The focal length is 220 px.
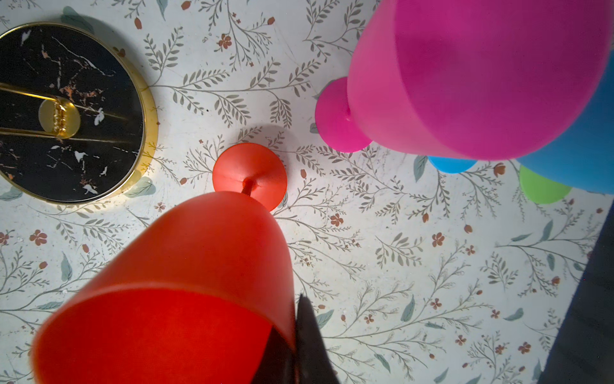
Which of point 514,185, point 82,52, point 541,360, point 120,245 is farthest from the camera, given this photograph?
point 541,360

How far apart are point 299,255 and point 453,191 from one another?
197mm

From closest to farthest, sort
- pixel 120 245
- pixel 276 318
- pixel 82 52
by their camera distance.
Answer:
1. pixel 276 318
2. pixel 82 52
3. pixel 120 245

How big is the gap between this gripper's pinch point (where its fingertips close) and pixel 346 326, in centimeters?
21.8

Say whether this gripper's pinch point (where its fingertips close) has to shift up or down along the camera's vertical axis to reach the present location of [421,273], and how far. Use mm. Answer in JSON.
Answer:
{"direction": "down", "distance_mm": 50}

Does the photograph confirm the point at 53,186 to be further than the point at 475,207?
No

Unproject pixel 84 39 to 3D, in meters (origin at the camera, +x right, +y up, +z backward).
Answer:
(-0.190, 0.125, -0.194)

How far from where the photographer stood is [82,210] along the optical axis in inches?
9.14

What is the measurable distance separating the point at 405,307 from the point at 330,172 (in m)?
0.188

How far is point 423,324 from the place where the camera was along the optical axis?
27.5 cm

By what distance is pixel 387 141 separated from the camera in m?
0.116

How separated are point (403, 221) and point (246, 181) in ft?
0.616

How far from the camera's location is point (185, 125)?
22.8cm

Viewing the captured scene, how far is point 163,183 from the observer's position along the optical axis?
234 millimetres

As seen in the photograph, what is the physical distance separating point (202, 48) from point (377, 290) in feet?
1.057

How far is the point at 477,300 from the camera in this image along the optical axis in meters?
0.276

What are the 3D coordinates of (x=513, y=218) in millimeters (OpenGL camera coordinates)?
(268, -36, -265)

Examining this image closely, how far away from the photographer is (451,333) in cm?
27.9

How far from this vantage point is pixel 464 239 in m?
0.264

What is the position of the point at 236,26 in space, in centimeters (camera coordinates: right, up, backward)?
(-6.0, 15.3, -21.9)

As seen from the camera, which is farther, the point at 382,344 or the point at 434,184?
the point at 382,344

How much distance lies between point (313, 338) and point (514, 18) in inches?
6.11

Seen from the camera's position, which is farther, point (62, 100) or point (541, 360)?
point (541, 360)

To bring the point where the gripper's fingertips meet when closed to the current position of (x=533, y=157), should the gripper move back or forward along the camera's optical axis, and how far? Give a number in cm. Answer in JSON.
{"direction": "forward", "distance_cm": 5.2}

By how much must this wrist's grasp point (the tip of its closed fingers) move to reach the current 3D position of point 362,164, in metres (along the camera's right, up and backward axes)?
(0.077, 0.075, -0.151)

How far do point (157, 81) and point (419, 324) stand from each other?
404mm

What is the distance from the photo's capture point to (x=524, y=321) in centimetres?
28.4
